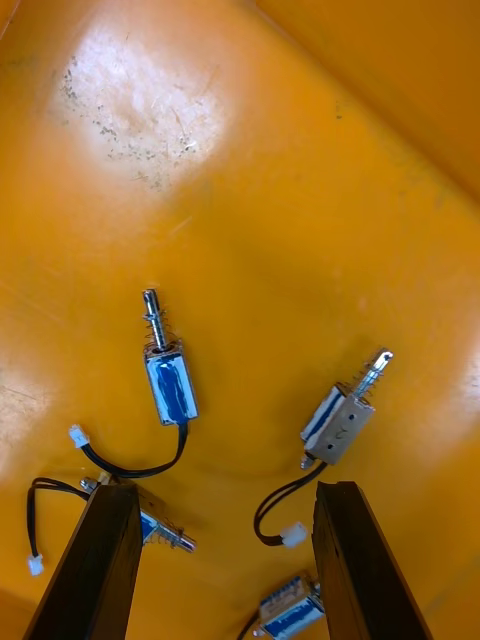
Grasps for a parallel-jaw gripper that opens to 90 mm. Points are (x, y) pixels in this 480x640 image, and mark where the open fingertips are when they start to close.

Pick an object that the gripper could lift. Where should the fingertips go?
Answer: [[120, 361], [214, 341]]

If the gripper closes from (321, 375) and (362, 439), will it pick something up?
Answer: Yes

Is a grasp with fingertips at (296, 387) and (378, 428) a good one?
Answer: Yes

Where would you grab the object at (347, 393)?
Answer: [[313, 377], [378, 418]]

